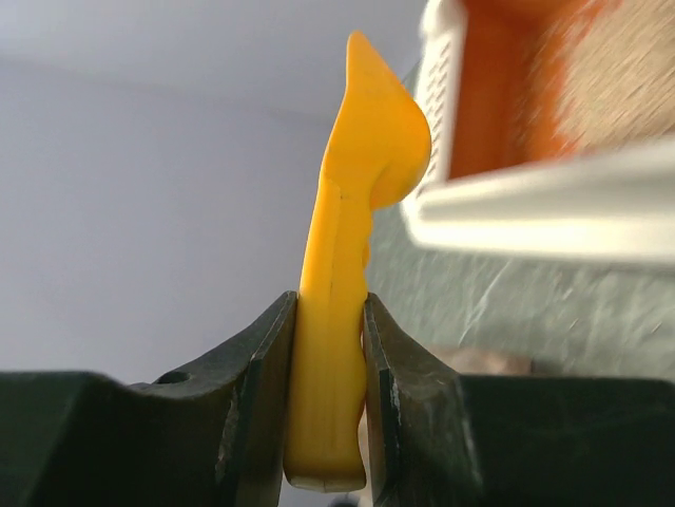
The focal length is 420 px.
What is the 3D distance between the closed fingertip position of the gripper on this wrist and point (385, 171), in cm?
5.9

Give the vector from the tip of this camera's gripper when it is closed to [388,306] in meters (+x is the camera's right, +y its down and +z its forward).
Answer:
(0.083, 0.081, 0.601)

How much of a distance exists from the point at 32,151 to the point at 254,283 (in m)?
0.477

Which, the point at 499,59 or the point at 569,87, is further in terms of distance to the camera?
the point at 499,59

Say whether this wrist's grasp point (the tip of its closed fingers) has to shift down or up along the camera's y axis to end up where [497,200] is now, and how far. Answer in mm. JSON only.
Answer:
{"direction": "up", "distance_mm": 49}

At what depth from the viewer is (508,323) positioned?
0.450 m

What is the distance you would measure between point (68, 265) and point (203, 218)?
251 mm

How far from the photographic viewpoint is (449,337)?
555 mm

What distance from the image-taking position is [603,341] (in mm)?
341

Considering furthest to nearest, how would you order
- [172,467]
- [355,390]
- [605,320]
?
[605,320], [355,390], [172,467]

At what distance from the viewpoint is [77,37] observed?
2.428 ft

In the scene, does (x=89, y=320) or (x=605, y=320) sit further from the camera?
(x=89, y=320)

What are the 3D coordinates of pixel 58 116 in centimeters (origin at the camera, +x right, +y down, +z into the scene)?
(-55.4, -26.0, 79.2)

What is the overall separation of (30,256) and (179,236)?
0.250m

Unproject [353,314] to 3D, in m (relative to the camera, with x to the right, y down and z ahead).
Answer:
(0.003, 0.020, 0.131)

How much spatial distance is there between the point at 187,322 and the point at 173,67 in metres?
0.503

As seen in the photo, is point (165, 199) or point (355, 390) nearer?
point (355, 390)

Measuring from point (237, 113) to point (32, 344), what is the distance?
594 mm

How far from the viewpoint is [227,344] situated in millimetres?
97

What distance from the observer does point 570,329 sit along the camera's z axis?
1.224 ft

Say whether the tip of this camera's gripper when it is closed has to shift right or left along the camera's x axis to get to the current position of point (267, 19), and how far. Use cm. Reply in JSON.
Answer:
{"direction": "left", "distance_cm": 12.6}

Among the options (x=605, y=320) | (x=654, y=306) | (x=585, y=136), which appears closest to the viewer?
(x=654, y=306)

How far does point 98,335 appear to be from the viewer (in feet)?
2.389

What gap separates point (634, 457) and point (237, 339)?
8.4cm

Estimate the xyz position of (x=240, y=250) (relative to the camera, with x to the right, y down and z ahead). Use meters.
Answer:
(-0.214, -0.001, 0.852)

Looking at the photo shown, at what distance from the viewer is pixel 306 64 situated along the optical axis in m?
0.800

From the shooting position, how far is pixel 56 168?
76.9 cm
